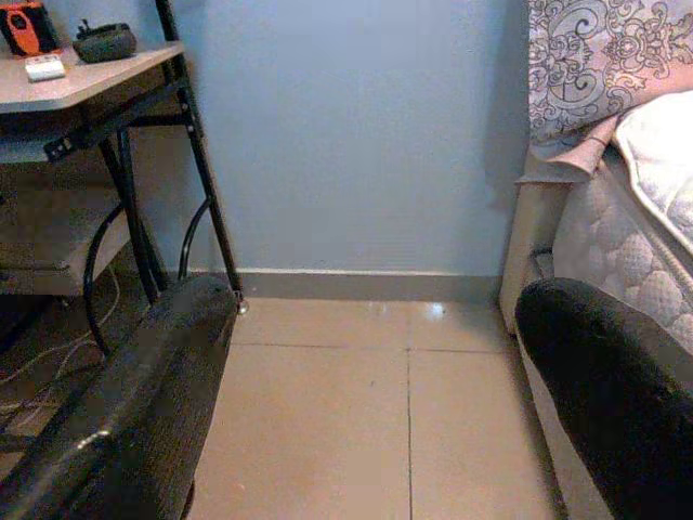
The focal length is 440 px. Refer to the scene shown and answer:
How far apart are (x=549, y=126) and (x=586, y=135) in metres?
0.058

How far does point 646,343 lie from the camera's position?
0.221 feet

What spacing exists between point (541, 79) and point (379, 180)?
39.9 centimetres

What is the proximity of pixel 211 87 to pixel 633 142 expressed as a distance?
2.490ft

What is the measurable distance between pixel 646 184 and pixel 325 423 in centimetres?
69.3

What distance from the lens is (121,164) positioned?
0.689 meters

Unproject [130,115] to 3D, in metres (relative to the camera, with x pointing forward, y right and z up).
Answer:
(0.700, -0.343, 0.219)

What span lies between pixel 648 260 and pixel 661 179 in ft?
0.324

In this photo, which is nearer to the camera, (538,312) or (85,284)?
(538,312)

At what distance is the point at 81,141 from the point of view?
0.602 m

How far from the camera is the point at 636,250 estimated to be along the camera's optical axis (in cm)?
53.8

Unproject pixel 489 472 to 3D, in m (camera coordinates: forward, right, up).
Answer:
(0.794, 0.259, -0.396)

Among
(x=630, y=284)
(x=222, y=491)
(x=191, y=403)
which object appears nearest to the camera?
(x=191, y=403)

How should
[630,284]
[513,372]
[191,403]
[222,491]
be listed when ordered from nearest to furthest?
[191,403], [630,284], [222,491], [513,372]

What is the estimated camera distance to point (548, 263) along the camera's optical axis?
827 mm

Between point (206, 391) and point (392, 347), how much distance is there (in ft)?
3.259

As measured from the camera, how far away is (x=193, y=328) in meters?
0.075

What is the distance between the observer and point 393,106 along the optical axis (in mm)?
889

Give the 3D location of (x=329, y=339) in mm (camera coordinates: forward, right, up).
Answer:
(1080, -42, -210)

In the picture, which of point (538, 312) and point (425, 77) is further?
point (425, 77)

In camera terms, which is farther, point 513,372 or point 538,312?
point 513,372

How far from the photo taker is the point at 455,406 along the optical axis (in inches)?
35.63

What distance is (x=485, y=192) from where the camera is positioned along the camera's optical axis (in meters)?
0.962
